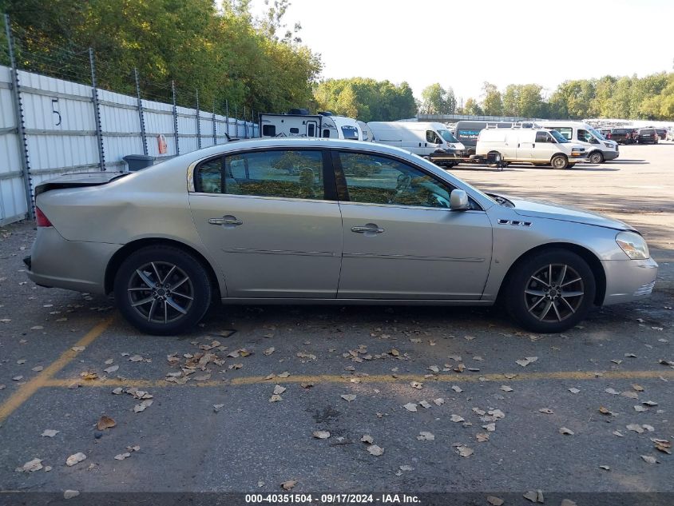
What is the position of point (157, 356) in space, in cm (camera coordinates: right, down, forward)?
(-140, 80, 460)

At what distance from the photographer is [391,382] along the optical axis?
4211 mm

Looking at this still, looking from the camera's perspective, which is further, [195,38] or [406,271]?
[195,38]

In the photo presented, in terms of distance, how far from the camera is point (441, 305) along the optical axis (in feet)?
17.3

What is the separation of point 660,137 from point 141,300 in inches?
3356

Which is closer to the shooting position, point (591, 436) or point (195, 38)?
point (591, 436)

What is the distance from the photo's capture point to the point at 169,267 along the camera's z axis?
16.1ft

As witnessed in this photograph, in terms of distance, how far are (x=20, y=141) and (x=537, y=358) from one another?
30.3ft

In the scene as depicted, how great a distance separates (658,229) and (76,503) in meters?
11.0

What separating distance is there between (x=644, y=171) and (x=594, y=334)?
26440mm

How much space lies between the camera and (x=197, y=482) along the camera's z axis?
3.01 meters

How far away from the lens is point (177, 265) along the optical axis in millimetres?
4886

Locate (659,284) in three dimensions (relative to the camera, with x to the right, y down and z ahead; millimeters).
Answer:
(3801, 367, 6964)

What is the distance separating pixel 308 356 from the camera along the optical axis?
15.2 ft

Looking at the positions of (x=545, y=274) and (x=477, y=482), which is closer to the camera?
(x=477, y=482)

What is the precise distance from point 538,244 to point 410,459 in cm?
252

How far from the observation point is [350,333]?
17.0ft

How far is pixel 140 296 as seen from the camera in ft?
16.3

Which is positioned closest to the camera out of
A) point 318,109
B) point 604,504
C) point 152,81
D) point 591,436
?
point 604,504

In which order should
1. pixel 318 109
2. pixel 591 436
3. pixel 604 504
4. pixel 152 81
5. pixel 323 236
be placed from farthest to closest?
1. pixel 318 109
2. pixel 152 81
3. pixel 323 236
4. pixel 591 436
5. pixel 604 504

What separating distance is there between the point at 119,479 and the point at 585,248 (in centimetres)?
404

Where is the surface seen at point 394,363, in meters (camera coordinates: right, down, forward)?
(0.45, 0.85, 4.56)

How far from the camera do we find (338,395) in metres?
4.00
